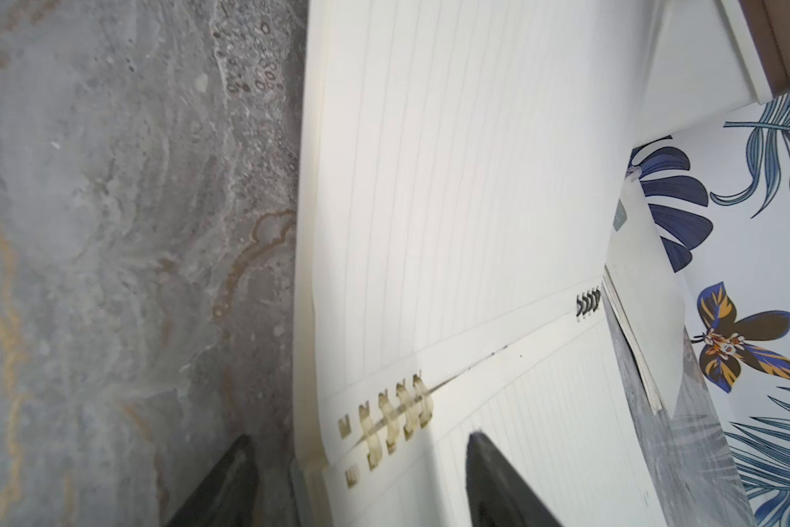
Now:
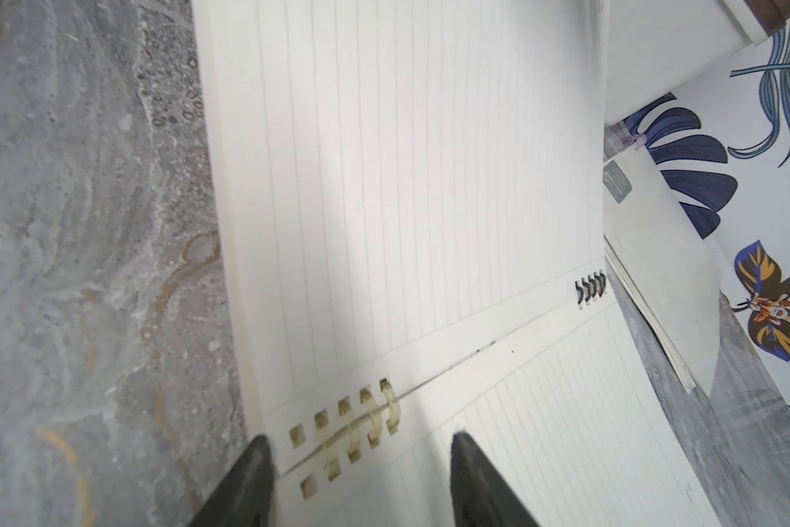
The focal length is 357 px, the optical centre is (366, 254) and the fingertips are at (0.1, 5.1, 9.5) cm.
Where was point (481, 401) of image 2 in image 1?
[493, 401]
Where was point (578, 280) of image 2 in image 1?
[579, 294]
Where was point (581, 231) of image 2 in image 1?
[590, 248]
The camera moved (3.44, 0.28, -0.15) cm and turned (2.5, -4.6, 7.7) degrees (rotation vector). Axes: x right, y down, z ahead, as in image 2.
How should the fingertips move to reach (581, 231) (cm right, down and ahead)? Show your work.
Match in image 1: (590, 248)
Lens distortion: small
Corrected for the turn = (590, 248) rotated by (-2.5, 4.6, -7.7) degrees = (630, 230)
Disparity in x = 630 − 581 = 49 px
Pixels from centre = 630 − 366 = 264 px
Depth = (focal length × move right − pixels from centre × move ahead) ÷ disparity = (357 × 3.44 − 264 × (-0.15)) ÷ 49 = (1228.08 − (-39.6)) ÷ 49 = 1267.68 ÷ 49 = 25.9 cm
Right of the camera ≈ 15.6 cm
Down from the camera ≈ -1.5 cm
From the fingertips = (right, down, depth) − fingertips = (15.6, -1.5, 25.9) − (0.1, 5.1, 9.5) = (15.5, -6.6, 16.4) cm
Between the fingers? no
